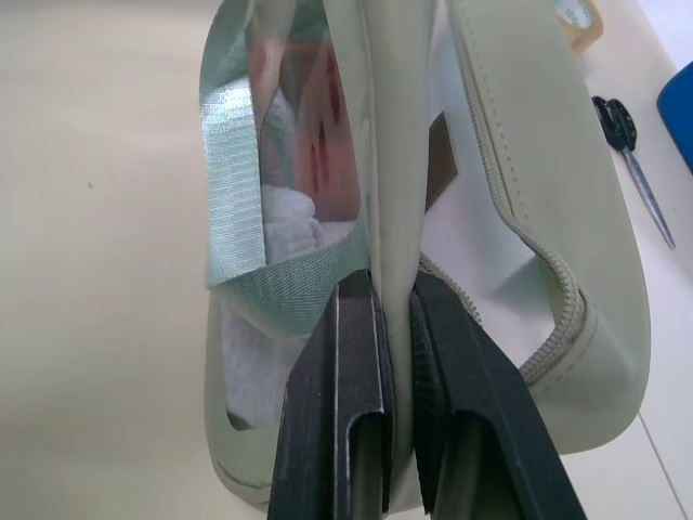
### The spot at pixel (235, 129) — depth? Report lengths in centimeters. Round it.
It's 17 cm away.

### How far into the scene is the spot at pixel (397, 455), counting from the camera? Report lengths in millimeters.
Looks like 69 mm.

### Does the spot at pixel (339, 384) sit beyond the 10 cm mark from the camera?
no

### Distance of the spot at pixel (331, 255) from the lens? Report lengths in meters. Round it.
Somewhere near 0.11 m.

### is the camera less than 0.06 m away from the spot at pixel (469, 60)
no

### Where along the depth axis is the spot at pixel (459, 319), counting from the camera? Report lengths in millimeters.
The camera is 69 mm from the spot at pixel (459, 319).

